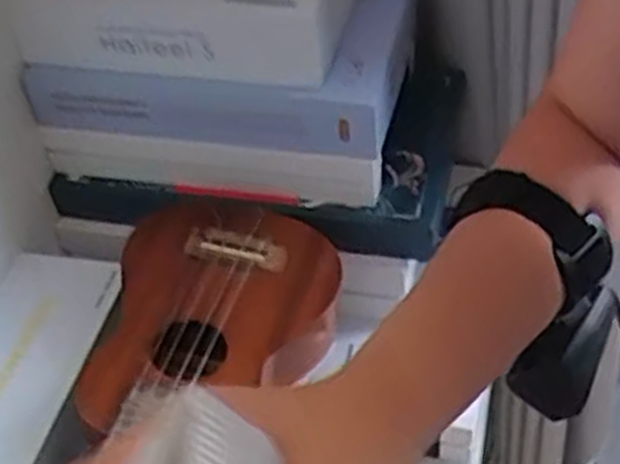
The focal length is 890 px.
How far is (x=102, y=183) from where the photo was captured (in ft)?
2.626

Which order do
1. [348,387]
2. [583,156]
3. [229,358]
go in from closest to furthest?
[348,387] < [583,156] < [229,358]

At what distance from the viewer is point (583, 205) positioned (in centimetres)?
39.0

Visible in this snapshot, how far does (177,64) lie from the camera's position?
70.1 centimetres

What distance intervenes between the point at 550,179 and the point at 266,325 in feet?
1.074

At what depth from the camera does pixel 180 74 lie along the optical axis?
27.83 inches

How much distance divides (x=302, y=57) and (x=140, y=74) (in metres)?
0.132

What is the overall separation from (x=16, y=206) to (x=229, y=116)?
0.949ft

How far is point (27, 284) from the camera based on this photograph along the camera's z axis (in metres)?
0.743

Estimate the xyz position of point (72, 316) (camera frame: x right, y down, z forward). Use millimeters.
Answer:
(-190, 68, 711)

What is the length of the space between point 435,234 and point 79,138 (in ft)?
1.049

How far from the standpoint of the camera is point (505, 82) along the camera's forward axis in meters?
0.841

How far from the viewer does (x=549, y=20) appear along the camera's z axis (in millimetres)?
768

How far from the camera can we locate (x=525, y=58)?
0.812m

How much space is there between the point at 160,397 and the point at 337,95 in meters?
0.269

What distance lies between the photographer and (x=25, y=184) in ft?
2.878

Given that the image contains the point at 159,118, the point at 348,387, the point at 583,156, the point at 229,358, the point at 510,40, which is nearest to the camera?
the point at 348,387

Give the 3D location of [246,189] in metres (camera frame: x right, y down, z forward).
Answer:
(-0.054, -0.036, 0.759)

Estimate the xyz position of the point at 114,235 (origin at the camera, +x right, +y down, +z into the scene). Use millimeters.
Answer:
(-180, 4, 822)

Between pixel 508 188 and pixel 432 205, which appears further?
pixel 432 205

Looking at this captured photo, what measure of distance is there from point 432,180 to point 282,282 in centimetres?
17.8

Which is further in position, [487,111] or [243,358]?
[487,111]

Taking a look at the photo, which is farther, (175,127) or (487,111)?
(487,111)
